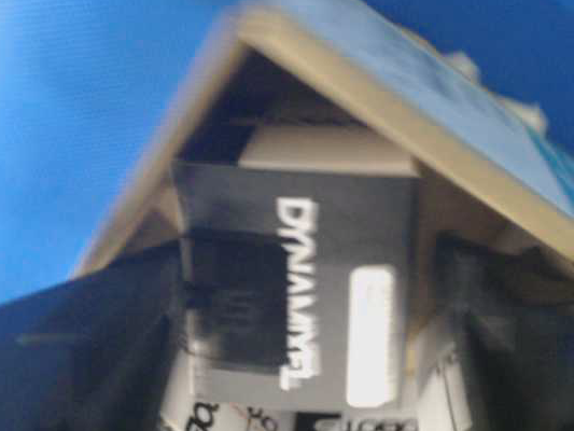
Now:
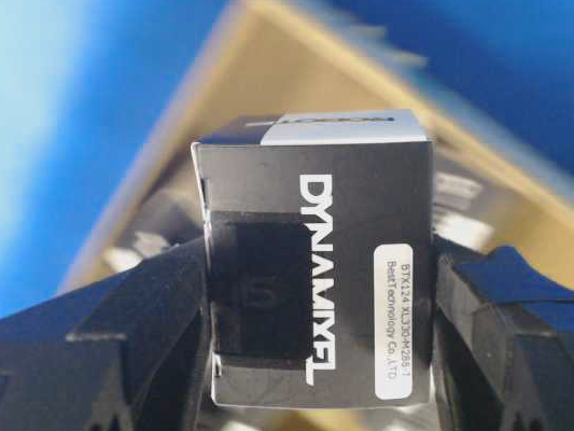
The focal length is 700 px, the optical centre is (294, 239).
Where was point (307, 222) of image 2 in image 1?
moved
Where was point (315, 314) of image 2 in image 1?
moved
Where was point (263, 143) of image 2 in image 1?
moved
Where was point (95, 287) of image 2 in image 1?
on the gripper
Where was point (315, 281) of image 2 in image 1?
moved
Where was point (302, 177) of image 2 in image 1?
moved
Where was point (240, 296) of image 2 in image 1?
moved
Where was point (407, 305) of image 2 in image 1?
moved
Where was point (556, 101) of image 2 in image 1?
out of view
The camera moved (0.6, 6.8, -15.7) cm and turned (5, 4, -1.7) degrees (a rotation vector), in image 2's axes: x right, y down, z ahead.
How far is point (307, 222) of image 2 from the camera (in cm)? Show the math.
Match in image 1: it moved, so can't triangulate
Depth by eye ≈ 13.6 cm
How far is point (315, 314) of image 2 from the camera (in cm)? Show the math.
Match in image 1: it moved, so can't triangulate
Depth by eye ≈ 14.2 cm
